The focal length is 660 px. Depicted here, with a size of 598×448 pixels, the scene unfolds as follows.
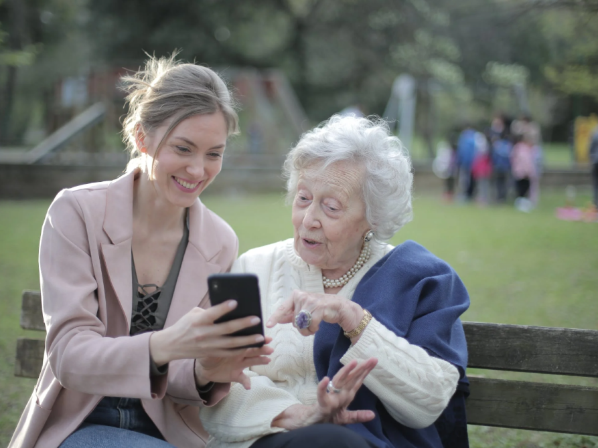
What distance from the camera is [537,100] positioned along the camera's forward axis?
1690 inches

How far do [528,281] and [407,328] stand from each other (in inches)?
255

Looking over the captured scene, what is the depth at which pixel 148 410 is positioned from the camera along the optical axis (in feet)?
8.77

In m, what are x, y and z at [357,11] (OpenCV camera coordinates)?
(3.14, -11.36, 35.09)

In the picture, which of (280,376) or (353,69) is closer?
(280,376)

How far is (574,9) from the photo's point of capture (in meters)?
20.0

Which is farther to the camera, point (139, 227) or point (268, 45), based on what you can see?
point (268, 45)

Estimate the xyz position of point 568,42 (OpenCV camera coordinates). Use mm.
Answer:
(14640, -9863, 35742)

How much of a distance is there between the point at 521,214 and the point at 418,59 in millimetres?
24277

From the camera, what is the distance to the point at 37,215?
13.4 meters

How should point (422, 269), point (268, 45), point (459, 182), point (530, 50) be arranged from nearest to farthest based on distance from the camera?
point (422, 269)
point (459, 182)
point (268, 45)
point (530, 50)

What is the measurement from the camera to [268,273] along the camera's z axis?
117 inches

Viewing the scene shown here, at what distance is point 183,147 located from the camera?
285 centimetres

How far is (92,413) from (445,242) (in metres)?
9.38

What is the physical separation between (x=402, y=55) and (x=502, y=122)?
21.1m

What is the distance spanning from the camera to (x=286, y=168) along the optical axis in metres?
3.10

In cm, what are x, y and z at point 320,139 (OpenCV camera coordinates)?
(9, -37, 290)

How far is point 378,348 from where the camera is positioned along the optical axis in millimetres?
2465

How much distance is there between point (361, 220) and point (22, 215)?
471 inches

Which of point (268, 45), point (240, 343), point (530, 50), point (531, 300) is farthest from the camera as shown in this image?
point (530, 50)

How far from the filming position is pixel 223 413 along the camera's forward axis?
2.66 meters

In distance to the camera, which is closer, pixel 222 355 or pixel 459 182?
pixel 222 355

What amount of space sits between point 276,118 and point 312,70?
14401 mm
